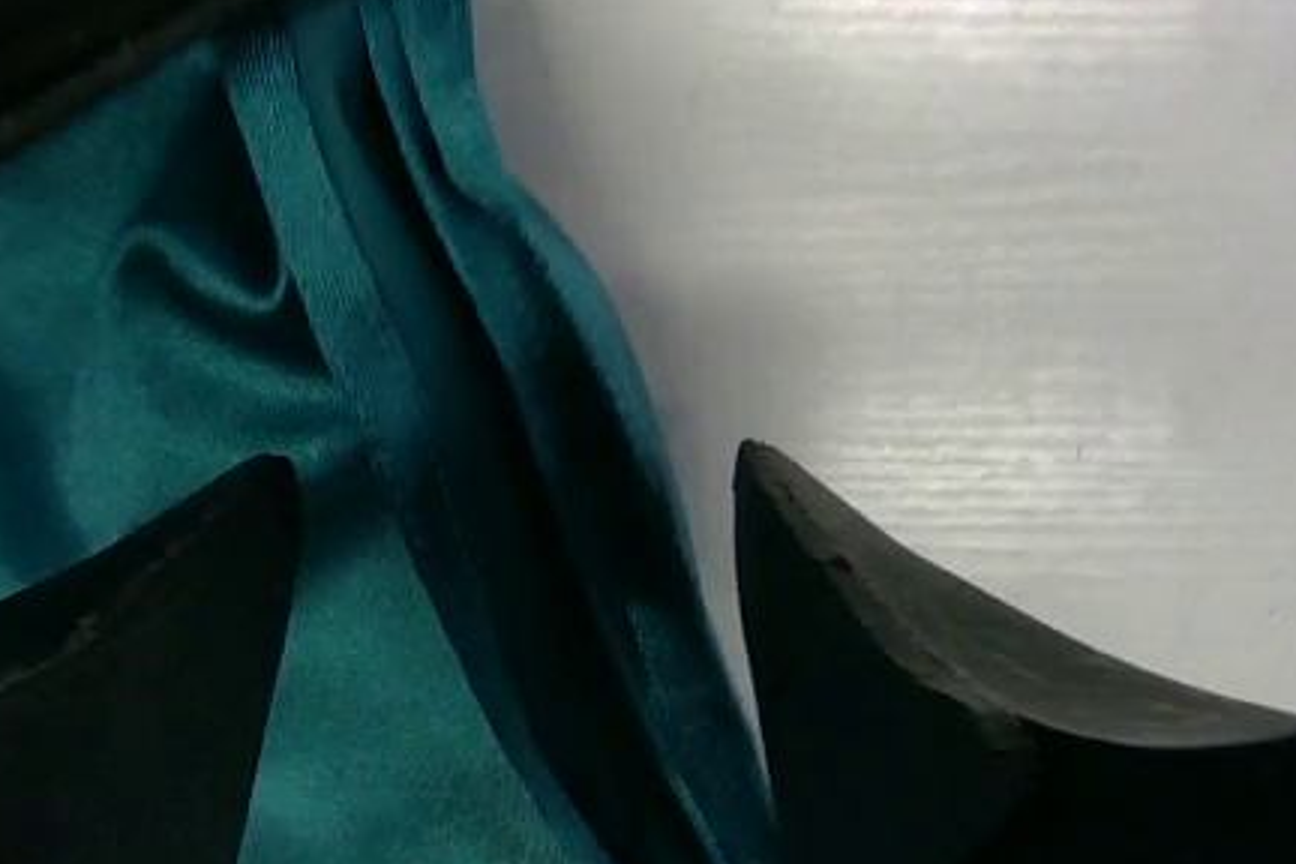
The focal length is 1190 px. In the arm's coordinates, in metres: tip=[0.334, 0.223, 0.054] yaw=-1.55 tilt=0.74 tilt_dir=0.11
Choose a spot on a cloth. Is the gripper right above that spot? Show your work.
Cloth: pixel (280, 250)
Where the gripper would land: (516, 472)
Offset right in the picture ≈ -0.032 m
Offset up in the picture ≈ 0.028 m
Picture right, in the arm's axes = (cos(yaw), sin(yaw)) = (cos(-1.55), sin(-1.55)) = (0.021, -1.000)
Picture up, in the arm's axes = (-sin(yaw), cos(yaw)) = (1.000, 0.021)
Move = offset right × picture right + offset up × picture up = -0.032 × (0.021, -1.000) + 0.028 × (1.000, 0.021) = (0.027, 0.033) m
New position = tip + move = (0.334, 0.223) + (0.027, 0.033) = (0.361, 0.256) m
Length of the move = √(0.027² + 0.033²) = 0.043 m
Lined up (within 0.02 m)? 0.043 ≥ 0.02, so no
